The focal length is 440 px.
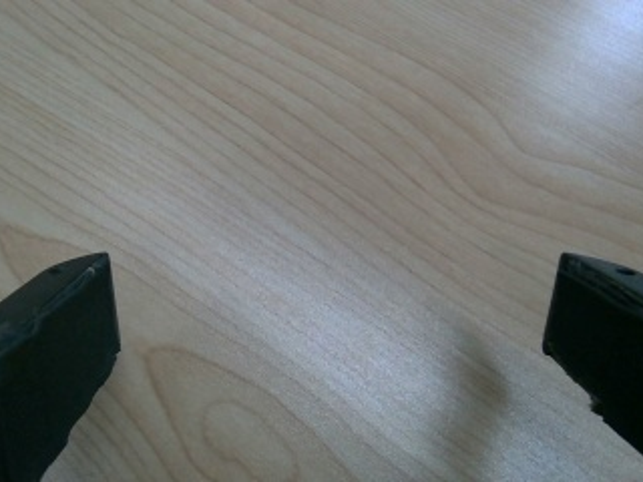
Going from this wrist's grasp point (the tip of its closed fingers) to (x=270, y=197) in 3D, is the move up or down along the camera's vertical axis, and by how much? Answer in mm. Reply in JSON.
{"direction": "up", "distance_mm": 19}

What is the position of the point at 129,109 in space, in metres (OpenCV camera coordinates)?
(-0.063, -0.044, 0.140)

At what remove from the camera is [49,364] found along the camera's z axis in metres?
0.06

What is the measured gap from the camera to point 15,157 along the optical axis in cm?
12.7

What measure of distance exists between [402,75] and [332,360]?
0.342 feet

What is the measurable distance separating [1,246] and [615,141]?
0.19m

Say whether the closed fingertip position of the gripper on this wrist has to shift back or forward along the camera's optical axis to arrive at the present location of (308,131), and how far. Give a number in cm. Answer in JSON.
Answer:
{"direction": "forward", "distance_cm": 2.9}

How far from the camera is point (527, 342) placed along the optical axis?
0.12m

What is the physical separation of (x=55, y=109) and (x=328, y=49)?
97mm

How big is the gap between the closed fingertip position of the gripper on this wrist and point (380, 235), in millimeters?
23

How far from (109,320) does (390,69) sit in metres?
0.13

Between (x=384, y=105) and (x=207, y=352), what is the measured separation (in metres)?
0.10

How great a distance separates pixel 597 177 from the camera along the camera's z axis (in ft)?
0.47

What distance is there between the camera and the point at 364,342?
113mm

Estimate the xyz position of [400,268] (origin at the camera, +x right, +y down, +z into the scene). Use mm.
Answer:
(22, 8, 123)

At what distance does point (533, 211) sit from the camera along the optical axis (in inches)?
5.36

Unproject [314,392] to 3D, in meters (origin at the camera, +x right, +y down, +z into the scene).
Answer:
(-0.002, 0.037, 0.106)

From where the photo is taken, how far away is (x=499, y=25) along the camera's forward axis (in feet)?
0.57

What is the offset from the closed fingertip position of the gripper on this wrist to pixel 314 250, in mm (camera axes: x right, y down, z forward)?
(-3, -4, 10)

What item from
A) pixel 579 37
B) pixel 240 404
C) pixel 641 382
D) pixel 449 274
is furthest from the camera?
pixel 579 37

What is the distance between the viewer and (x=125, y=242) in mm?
118

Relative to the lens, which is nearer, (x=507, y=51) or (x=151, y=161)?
(x=151, y=161)

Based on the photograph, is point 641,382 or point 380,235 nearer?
point 641,382

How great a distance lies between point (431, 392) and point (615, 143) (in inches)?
4.26

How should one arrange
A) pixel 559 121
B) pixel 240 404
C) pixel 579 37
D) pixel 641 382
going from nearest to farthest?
pixel 641 382, pixel 240 404, pixel 559 121, pixel 579 37

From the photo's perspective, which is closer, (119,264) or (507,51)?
(119,264)

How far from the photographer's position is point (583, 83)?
0.537 ft
